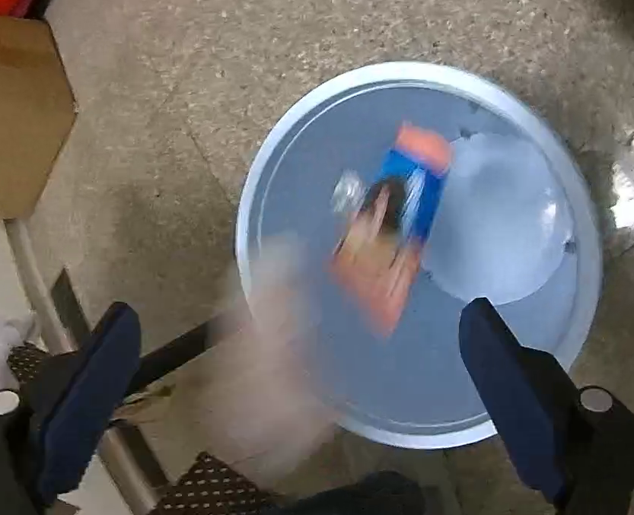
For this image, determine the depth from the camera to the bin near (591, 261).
229 mm.
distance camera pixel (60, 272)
1070 mm.
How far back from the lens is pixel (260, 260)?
359 mm.
